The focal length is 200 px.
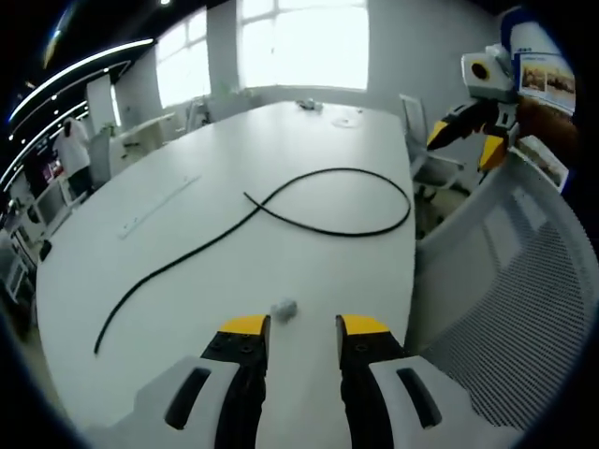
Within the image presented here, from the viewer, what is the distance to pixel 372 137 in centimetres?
80.8

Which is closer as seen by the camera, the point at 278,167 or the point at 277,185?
the point at 277,185

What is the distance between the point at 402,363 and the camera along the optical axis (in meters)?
0.054

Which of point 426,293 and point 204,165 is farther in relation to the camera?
point 204,165

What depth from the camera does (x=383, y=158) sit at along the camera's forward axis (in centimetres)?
61.4

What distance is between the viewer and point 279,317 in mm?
233

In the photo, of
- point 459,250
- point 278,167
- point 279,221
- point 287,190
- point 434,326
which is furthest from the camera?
point 278,167

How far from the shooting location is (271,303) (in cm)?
24.8

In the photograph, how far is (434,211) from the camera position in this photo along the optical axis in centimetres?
147.4

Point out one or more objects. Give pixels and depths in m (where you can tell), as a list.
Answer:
- gland [283,307]: 0.236 m
- cable [311,227]

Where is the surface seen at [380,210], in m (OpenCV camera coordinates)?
(0.166, -0.033, 0.397)

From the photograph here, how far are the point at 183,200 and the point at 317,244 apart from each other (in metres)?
0.351

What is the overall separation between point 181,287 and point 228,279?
83 mm

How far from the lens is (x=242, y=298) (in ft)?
0.823

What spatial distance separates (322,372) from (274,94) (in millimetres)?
2668

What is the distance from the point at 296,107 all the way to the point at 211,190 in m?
1.331

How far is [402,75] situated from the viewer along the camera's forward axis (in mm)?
1395

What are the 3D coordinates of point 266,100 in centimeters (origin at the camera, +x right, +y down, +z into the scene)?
(-46.8, -162.6, 217.5)
